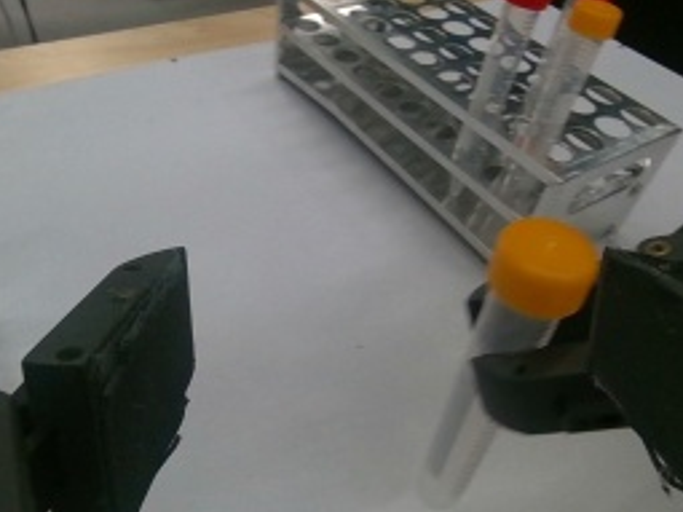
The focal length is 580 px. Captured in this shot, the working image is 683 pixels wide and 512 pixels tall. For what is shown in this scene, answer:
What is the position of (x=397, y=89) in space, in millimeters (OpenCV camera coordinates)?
(33, -98, 347)

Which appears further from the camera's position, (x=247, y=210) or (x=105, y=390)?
(x=247, y=210)

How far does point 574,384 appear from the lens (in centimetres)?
12.2

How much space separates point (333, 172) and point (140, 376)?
0.965ft

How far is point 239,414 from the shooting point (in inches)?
9.33

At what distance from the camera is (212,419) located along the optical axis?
234mm

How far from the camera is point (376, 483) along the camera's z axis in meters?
0.22

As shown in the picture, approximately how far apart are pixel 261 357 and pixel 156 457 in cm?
17.7

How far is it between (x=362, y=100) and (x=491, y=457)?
8.63 inches

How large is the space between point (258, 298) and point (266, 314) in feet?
0.04

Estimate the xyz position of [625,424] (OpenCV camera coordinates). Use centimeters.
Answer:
(6.2, 3.7, 12.6)

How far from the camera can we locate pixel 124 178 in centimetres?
33.3

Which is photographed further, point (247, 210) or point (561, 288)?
point (247, 210)

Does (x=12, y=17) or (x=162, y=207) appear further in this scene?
(x=12, y=17)

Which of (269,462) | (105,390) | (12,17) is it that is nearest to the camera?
(105,390)

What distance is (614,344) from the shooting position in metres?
0.09

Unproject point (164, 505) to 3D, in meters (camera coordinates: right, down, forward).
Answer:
(-0.064, 0.091, 0.207)

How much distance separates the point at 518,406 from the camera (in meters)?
0.13

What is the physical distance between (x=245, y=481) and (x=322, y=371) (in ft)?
0.20

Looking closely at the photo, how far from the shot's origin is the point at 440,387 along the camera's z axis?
0.26 meters

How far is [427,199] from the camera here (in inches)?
13.28

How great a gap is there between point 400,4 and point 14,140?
0.25 meters

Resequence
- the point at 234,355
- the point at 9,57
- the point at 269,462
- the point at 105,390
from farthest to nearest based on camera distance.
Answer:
the point at 9,57 > the point at 234,355 > the point at 269,462 > the point at 105,390
